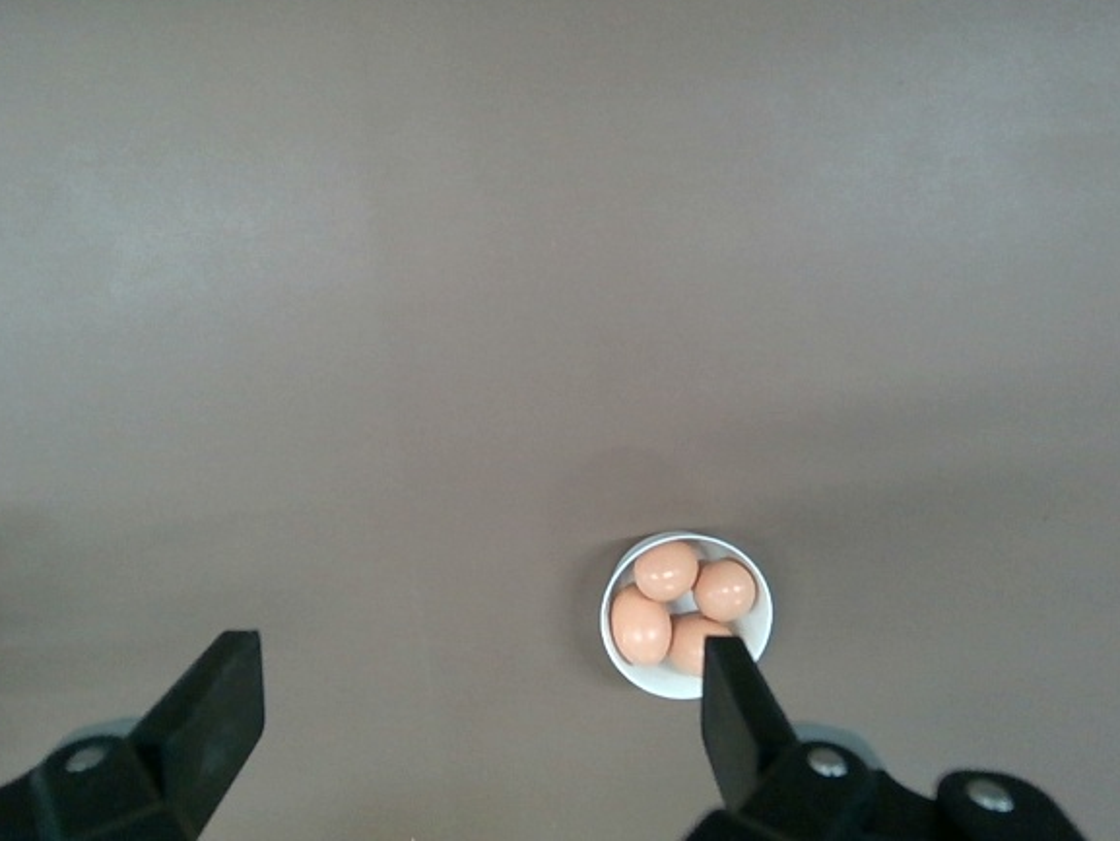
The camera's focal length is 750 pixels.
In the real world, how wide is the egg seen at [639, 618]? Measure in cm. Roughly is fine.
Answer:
4 centimeters
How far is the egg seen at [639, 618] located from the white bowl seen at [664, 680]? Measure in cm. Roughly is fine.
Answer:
5 centimeters
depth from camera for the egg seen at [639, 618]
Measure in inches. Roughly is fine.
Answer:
20 inches
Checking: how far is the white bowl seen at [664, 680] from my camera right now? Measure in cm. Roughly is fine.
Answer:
52 centimeters
